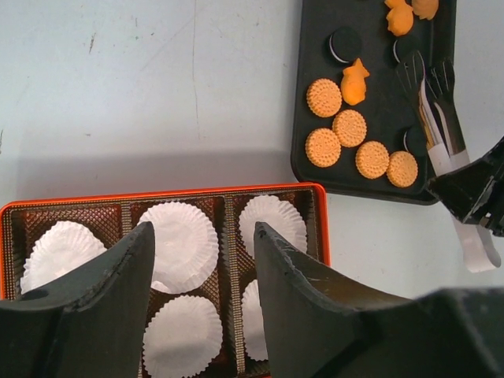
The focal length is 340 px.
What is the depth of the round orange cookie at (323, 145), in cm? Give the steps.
Physical span ≈ 4.8 cm
Edges: (323, 128), (323, 167)
Span in pixels = 167 - 128 = 39 px
Distance = focal length × physical span / span in pixels = 340 × 4.8 / 39 = 41.8 cm
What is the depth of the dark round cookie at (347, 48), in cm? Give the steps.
Physical span ≈ 4.6 cm
Edges: (338, 29), (353, 61)
Span in pixels = √((353 - 338)² + (61 - 29)²) = 35 px
Distance = focal length × physical span / span in pixels = 340 × 4.6 / 35 = 44.7 cm
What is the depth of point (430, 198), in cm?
45.4
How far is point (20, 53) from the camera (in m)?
0.35
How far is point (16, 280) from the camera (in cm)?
30.3
